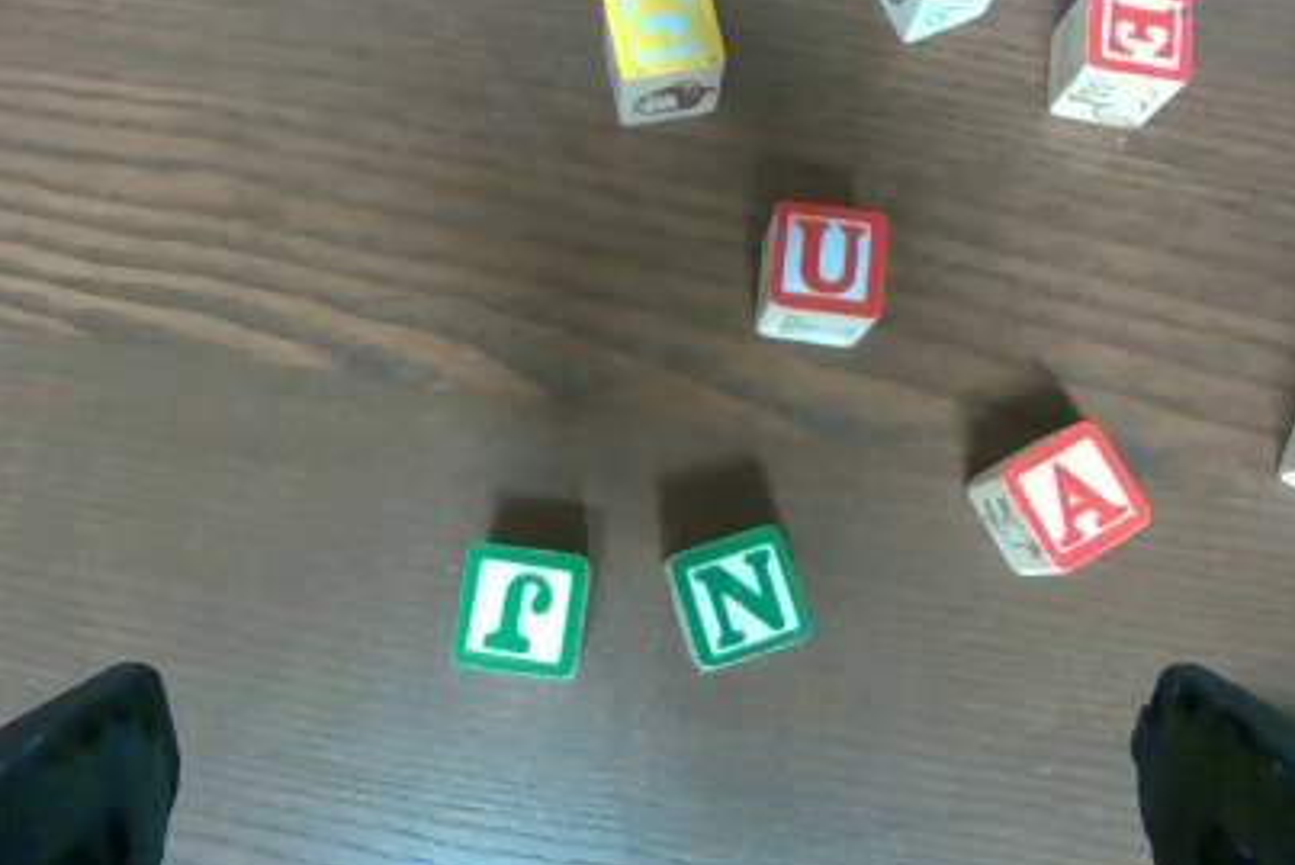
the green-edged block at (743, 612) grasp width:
3 centimetres
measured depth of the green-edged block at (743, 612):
26 centimetres
